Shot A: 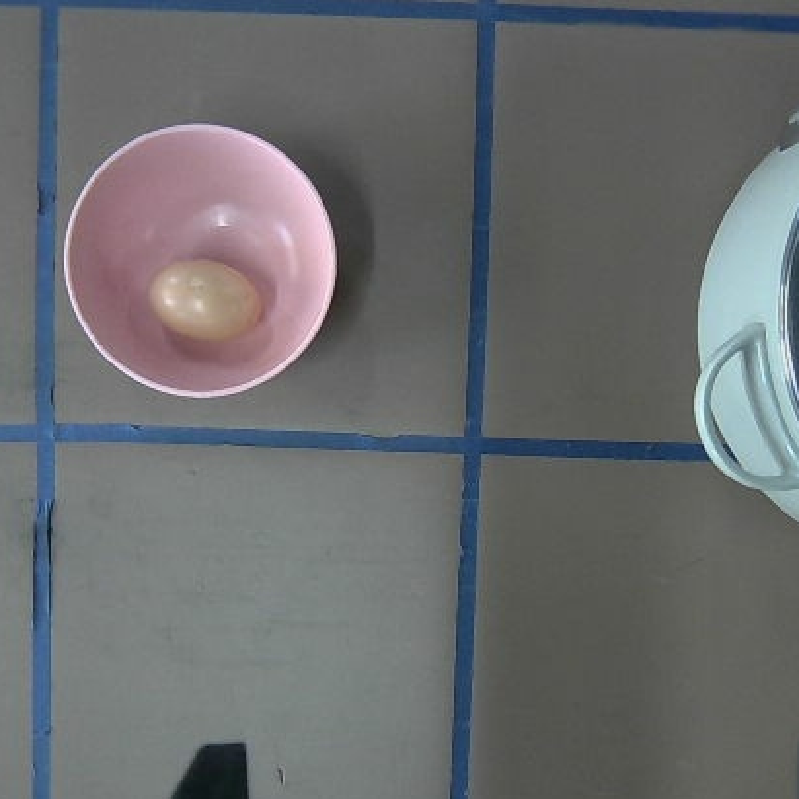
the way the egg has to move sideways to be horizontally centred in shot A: right.
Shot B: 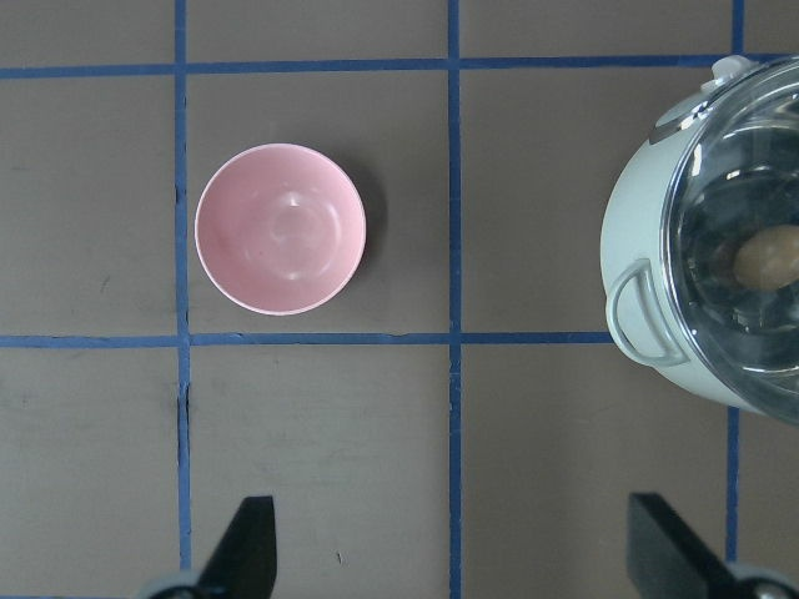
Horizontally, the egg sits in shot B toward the right.
